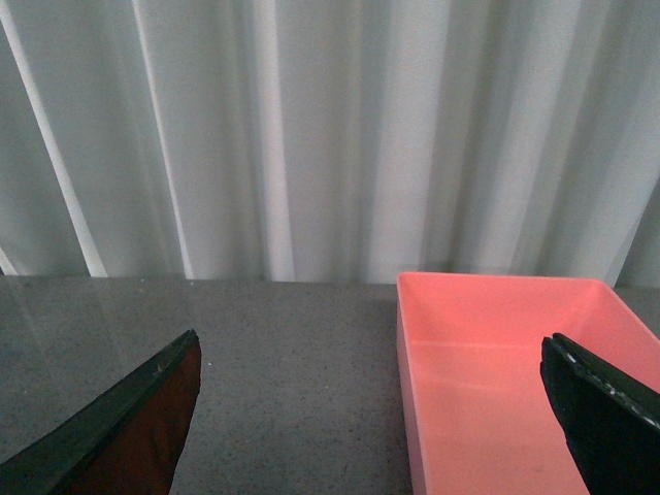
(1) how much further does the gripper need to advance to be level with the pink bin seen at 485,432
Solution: roughly 19.9 centimetres
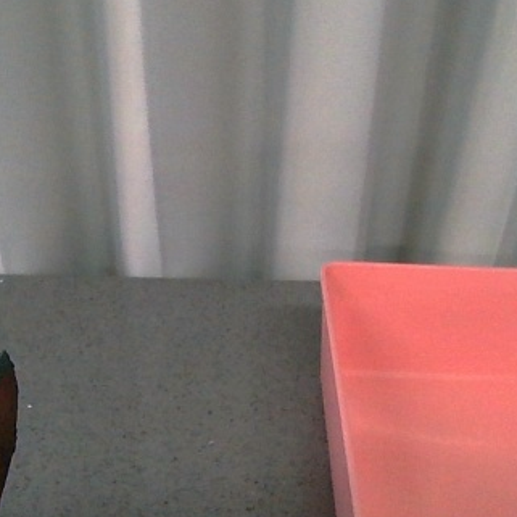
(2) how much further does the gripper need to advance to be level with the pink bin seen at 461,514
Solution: roughly 19.8 centimetres
